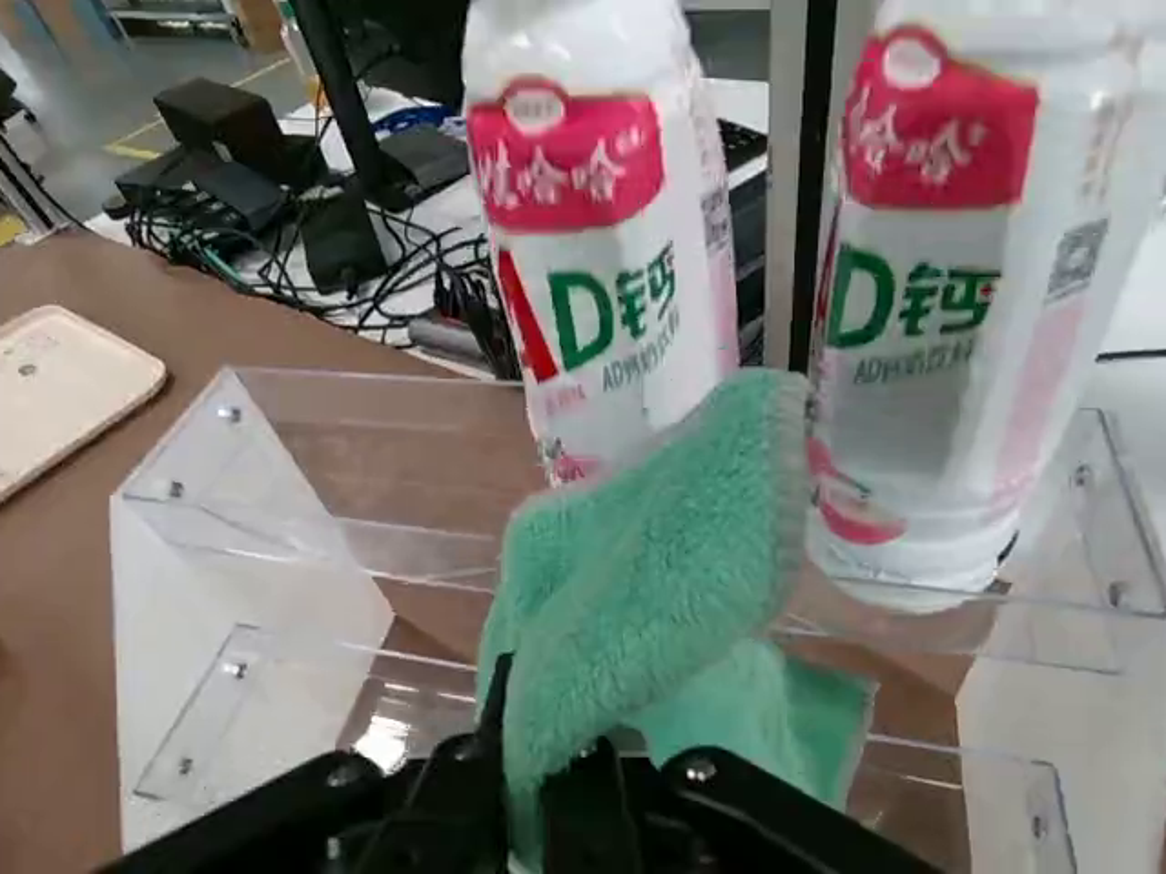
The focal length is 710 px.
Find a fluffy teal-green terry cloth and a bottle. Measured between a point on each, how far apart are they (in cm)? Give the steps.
Fluffy teal-green terry cloth: pixel (645, 583), depth ≈ 11.6 cm
Bottle: pixel (596, 155), depth ≈ 13.6 cm
Gap in the image plane ≈ 7.9 cm
Depth gap = 13.6 − 11.6 = 2.0 cm
Total distance = √(gap in the image plane² + depth gap²) = √(7.9² + 2.0²) = 8.1 cm
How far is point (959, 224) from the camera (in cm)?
12.8
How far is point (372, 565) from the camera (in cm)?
26.4
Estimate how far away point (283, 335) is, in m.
0.732
